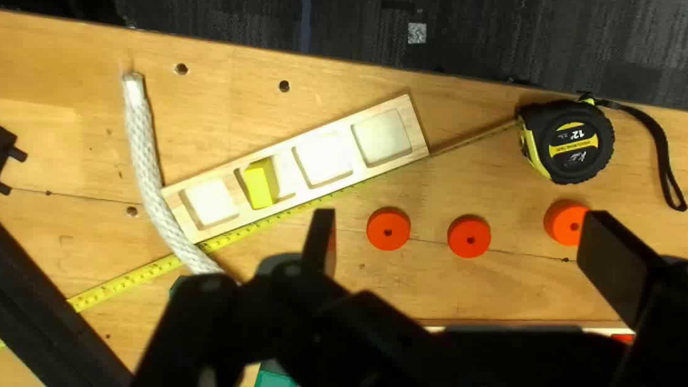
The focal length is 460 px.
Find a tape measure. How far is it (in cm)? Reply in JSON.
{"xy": [567, 133], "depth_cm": 33.5}
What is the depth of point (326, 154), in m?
0.370
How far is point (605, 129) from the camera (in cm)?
33.4
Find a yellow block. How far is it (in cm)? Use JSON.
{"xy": [260, 172], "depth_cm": 34.7}
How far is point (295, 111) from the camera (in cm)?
36.4
